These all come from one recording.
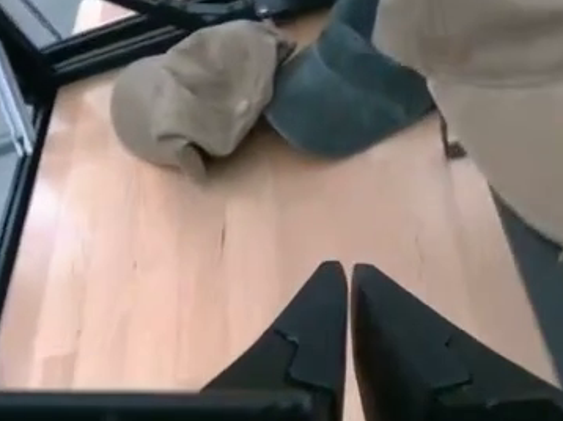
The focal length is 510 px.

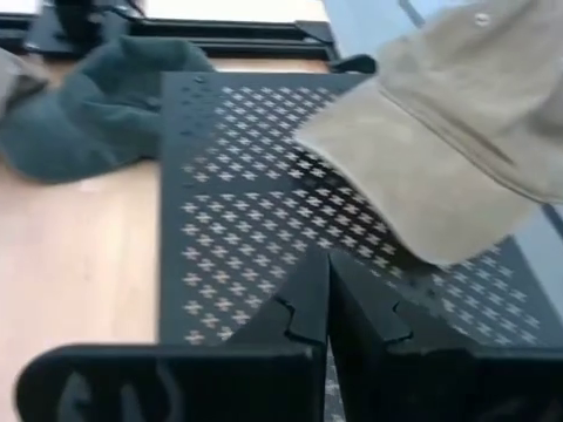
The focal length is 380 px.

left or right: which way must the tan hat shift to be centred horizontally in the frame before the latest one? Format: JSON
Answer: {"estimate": "right"}
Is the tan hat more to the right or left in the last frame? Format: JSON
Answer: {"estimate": "right"}
